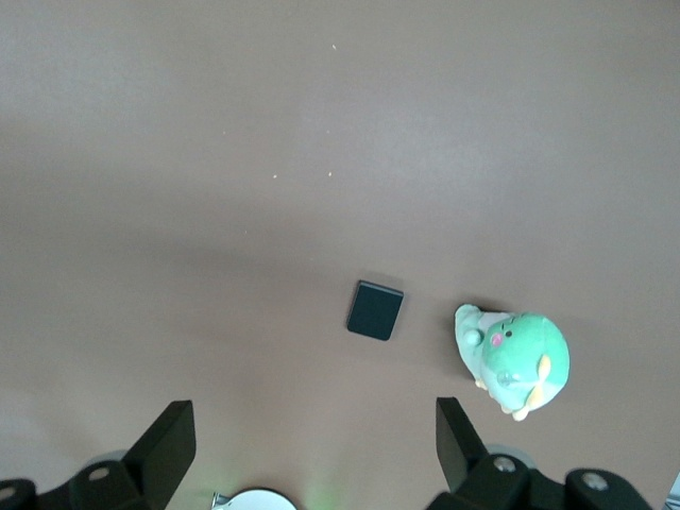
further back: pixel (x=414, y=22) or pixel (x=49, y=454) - Pixel (x=49, y=454).
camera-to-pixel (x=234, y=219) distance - 633 mm.
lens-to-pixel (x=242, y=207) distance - 630 mm.
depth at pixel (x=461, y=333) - 599 mm.
